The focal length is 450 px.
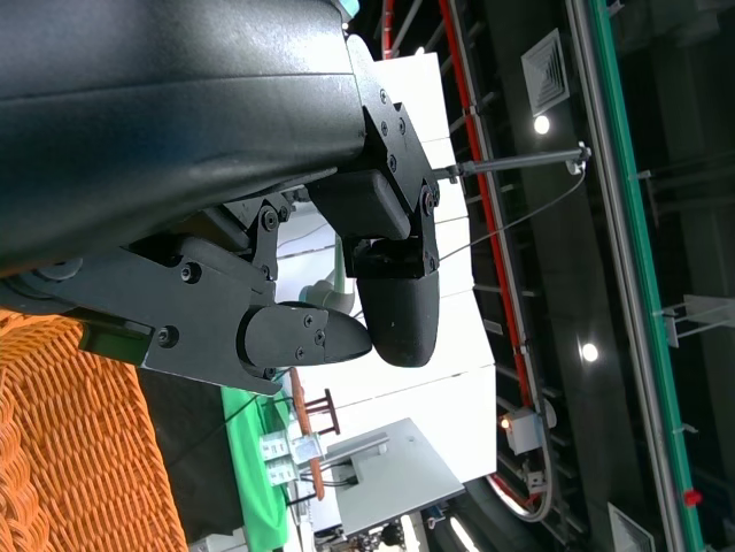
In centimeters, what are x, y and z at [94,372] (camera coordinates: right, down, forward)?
(-21.5, 7.3, 34.1)

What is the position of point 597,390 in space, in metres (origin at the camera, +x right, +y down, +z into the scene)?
(1.691, 0.860, 3.390)

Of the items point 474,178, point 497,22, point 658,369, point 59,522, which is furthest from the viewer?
point 474,178

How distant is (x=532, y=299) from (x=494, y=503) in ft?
7.62

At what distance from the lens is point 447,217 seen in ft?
6.76

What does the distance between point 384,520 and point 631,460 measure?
2.84 meters

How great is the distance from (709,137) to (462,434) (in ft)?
6.44

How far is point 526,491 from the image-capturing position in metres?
4.58

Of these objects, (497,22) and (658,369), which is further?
(497,22)

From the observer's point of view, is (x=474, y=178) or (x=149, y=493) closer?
(x=149, y=493)

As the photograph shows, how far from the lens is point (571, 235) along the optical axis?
3.21 m

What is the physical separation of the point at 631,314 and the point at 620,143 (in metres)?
0.97

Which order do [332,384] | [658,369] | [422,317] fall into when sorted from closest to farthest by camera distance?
[422,317], [332,384], [658,369]

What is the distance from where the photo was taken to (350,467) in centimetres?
148.5

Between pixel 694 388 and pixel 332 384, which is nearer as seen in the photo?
pixel 332 384

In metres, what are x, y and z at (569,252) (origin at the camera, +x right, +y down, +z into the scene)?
(1.421, -0.180, 3.283)

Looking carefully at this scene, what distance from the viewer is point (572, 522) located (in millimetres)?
4087

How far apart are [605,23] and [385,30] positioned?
2255 millimetres

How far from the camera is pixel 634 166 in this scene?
2.45 meters

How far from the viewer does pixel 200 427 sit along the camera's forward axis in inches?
32.87

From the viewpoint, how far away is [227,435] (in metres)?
0.85

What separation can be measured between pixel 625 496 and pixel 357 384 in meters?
2.66

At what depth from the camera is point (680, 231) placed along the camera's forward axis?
2.55 m
